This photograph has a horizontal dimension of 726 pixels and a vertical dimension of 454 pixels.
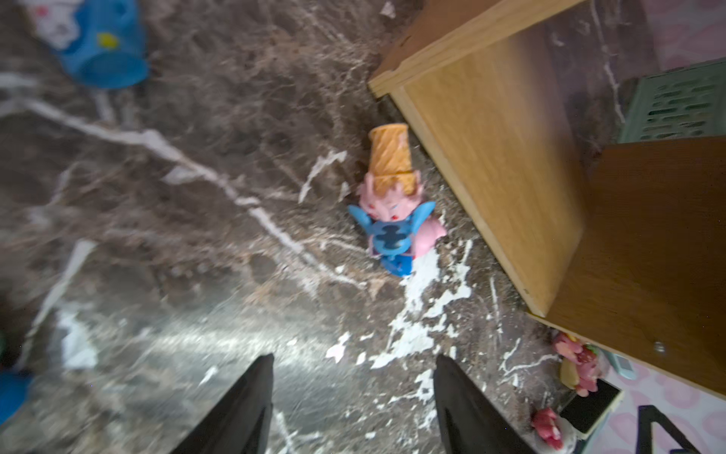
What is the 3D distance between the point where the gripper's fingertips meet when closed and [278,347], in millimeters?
83

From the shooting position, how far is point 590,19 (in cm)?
29.2

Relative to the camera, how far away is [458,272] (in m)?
0.24

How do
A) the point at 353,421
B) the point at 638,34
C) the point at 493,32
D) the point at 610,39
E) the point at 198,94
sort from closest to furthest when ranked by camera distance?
the point at 493,32 → the point at 198,94 → the point at 353,421 → the point at 610,39 → the point at 638,34

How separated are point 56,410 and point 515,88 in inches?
13.19

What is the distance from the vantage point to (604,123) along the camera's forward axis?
0.35 m

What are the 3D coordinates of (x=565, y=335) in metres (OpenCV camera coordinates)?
(0.288, 0.139, 0.345)

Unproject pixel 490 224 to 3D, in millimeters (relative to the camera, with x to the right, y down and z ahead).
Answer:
(116, -2, 217)

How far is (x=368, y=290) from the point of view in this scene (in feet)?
0.62

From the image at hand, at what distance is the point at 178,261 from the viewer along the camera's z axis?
127 mm

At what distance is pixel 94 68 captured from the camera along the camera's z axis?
0.299 feet

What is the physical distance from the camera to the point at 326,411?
18.6cm

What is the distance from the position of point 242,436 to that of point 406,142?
0.473ft

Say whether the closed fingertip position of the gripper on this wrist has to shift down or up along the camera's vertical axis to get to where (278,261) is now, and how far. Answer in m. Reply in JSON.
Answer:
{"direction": "up", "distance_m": 0.030}

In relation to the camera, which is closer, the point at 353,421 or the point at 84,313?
the point at 84,313

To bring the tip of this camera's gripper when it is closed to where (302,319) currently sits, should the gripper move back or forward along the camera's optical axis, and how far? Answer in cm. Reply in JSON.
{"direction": "forward", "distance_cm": 7.0}

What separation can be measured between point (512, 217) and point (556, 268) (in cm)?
12.0

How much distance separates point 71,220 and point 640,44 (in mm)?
647

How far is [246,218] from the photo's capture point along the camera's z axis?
0.458 feet

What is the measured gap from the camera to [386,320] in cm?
20.2

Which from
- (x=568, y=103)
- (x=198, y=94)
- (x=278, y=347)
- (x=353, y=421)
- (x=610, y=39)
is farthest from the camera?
(x=610, y=39)

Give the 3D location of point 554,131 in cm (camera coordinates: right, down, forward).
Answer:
(19.7, -8.8, 25.0)

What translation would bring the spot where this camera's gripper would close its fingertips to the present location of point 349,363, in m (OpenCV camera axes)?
(-0.004, 0.045, 0.094)

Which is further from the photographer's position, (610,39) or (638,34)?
(638,34)

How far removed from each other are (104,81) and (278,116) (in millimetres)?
69

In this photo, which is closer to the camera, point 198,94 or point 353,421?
point 198,94

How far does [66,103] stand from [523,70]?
11.31 inches
